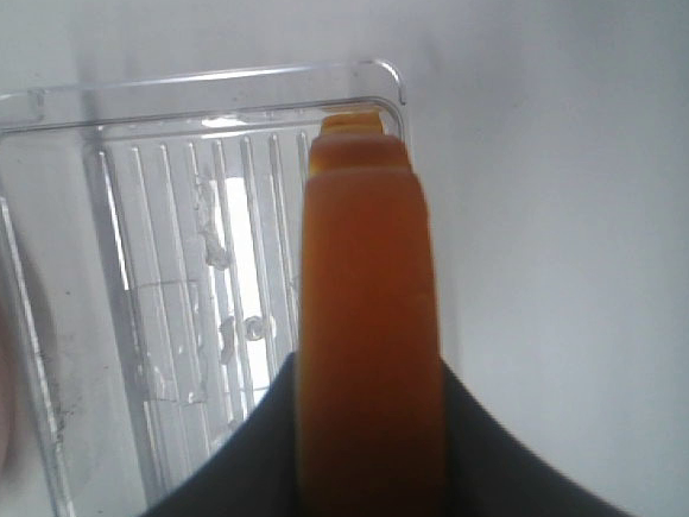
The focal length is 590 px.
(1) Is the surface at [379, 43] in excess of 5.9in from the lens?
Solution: Yes
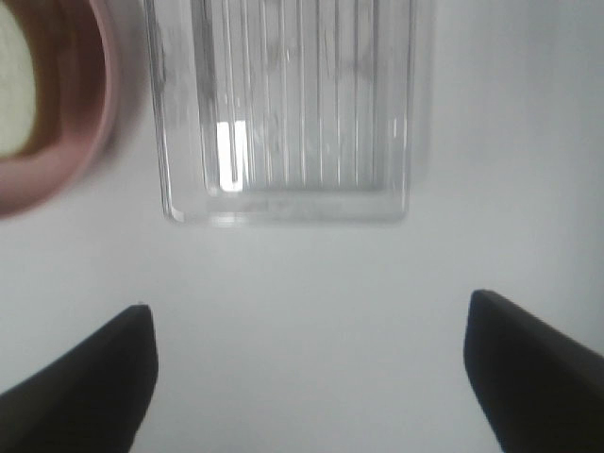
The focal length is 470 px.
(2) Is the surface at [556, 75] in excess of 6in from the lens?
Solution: Yes
